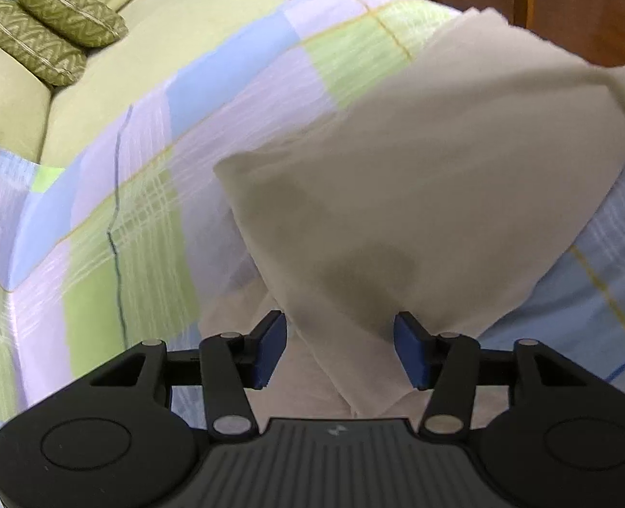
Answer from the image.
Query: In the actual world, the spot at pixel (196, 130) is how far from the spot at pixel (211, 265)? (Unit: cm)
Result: 12.3 cm
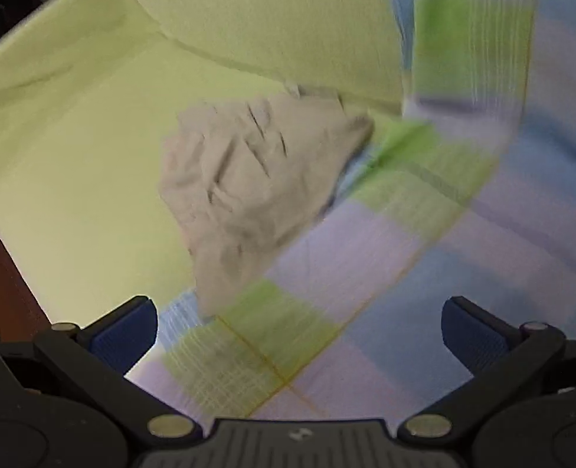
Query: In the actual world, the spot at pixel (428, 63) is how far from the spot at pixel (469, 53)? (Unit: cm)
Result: 5.8 cm
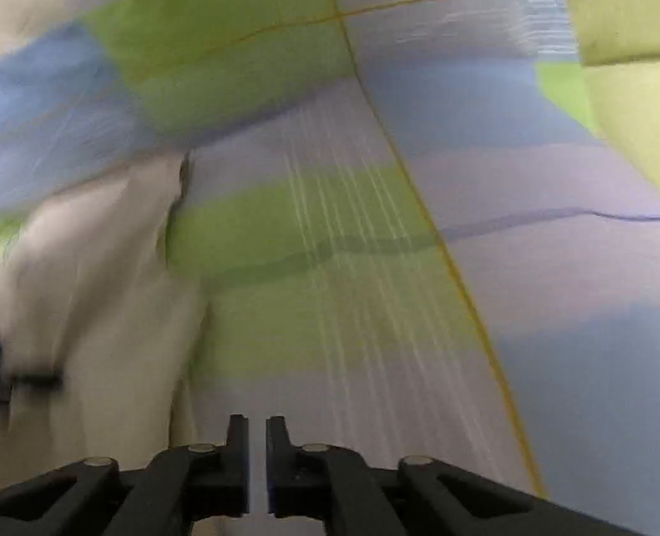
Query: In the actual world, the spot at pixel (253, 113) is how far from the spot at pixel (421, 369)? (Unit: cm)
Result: 26.6 cm
